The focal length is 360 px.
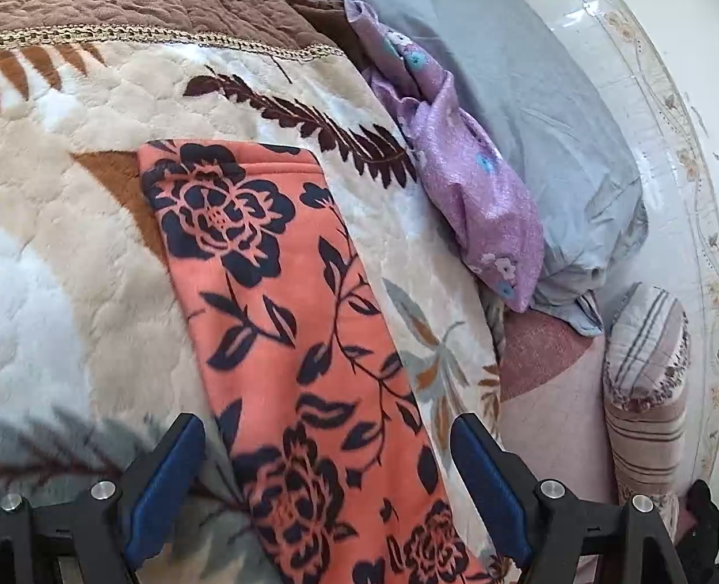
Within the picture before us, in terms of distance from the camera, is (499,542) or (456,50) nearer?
(499,542)

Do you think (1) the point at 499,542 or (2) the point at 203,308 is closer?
(1) the point at 499,542

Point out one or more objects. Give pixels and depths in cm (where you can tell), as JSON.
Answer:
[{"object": "orange floral garment", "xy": [282, 364], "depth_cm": 13.4}, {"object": "leaf-print blanket", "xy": [11, 272]}, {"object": "purple floral cloth", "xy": [466, 180], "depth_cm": 29.0}, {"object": "grey pillow", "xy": [518, 99], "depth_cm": 36.6}]

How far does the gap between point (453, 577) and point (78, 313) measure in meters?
0.254

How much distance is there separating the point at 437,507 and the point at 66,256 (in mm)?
230

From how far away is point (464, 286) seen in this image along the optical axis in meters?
0.363

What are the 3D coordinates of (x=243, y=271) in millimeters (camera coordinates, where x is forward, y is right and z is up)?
(138, -47, 9)

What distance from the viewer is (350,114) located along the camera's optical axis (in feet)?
0.955

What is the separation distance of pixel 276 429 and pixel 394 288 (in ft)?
0.533

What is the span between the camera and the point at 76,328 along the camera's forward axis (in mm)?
80

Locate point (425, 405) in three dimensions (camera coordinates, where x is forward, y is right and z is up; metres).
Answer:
(0.245, 0.049, -0.081)

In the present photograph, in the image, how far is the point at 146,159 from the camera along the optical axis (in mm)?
119

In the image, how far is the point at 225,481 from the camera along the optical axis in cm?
10.4

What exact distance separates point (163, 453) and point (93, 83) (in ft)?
0.516

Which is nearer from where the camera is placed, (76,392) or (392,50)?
(76,392)

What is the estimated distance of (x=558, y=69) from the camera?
41.1cm

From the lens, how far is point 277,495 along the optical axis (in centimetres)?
11.0

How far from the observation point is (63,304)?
0.079 meters
